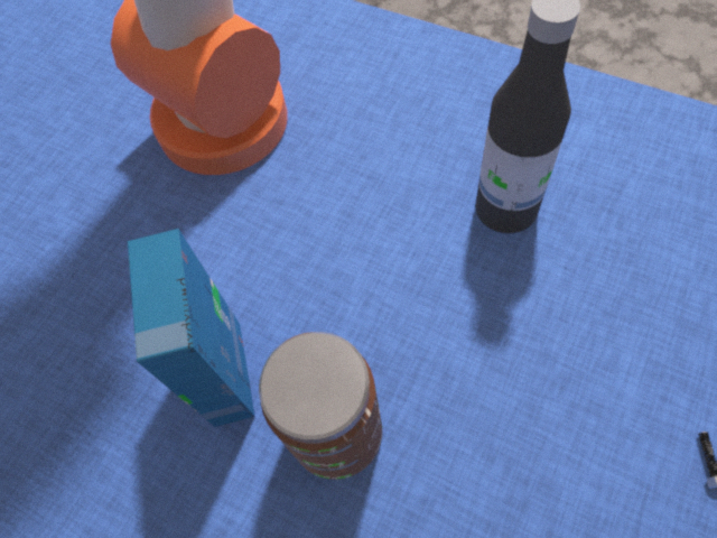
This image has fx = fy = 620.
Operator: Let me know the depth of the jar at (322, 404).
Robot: Around 380 mm.
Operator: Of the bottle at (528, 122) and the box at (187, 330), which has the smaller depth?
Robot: The box.
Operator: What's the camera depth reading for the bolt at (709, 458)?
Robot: Around 469 mm.
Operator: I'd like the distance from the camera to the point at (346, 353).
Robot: Around 394 mm.
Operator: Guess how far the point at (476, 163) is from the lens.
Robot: Around 622 mm.
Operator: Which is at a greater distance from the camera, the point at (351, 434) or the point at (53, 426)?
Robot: The point at (53, 426).
